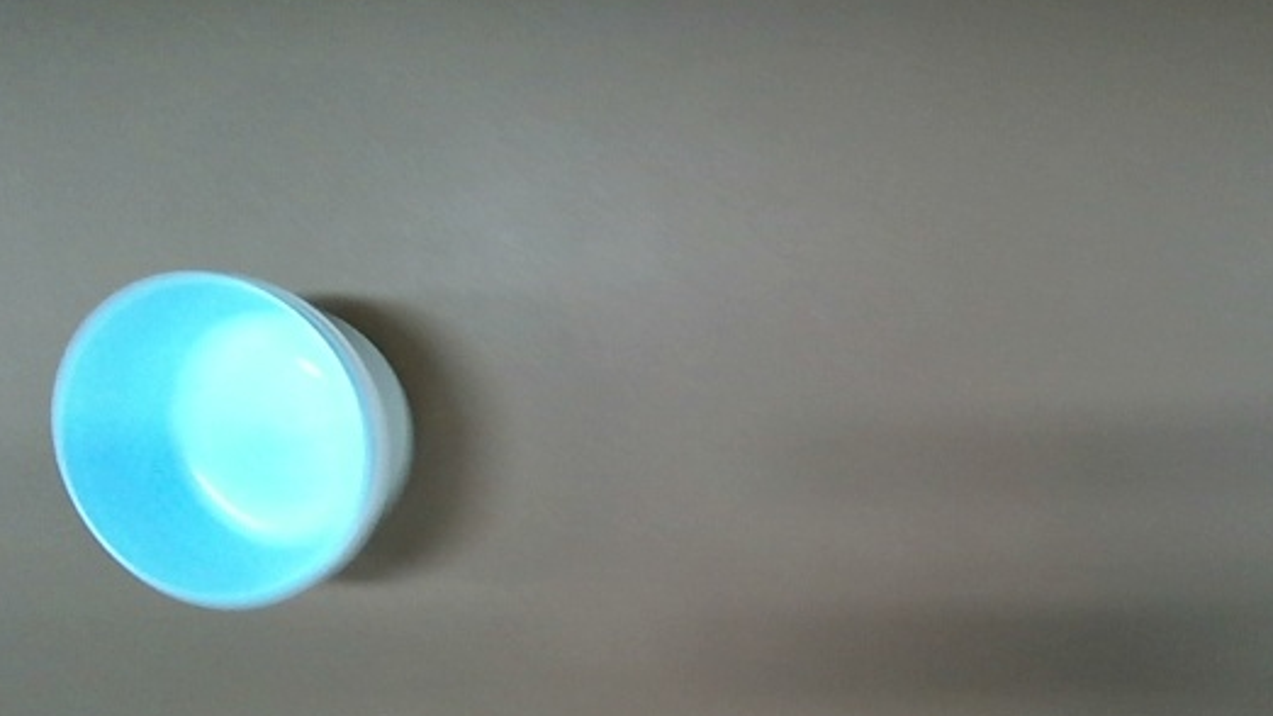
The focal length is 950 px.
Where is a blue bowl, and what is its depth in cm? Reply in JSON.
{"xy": [230, 424], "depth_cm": 37.1}
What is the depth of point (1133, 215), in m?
0.354
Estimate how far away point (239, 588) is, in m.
0.334
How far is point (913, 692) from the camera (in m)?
0.385
